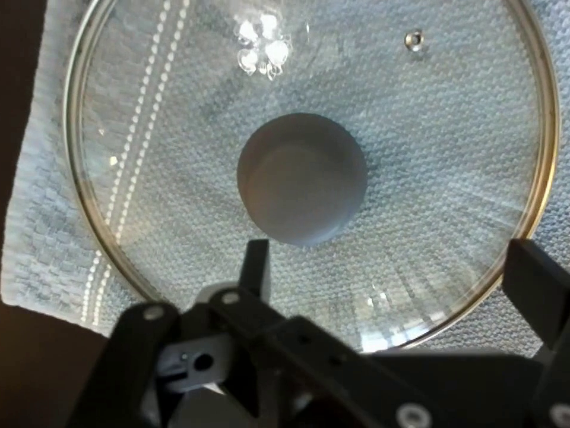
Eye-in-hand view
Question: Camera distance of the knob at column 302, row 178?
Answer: 20.9 centimetres.

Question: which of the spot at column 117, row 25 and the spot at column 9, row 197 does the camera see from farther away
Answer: The spot at column 9, row 197.

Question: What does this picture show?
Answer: A round glass lid with a dark knob and a metal rim lies on a pale textured cloth, with black gripper parts in the foreground.

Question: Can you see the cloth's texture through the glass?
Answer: Yes, the cloth's bumpy weave shows through the glass.

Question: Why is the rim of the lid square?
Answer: It's round, not square.

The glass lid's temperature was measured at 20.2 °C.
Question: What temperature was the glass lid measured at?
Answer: The glass lid was measured at 20.2 °C.

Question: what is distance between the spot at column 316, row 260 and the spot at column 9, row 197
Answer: 19.6 centimetres.

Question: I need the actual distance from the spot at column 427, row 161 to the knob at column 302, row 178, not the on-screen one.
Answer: 7.8 centimetres.

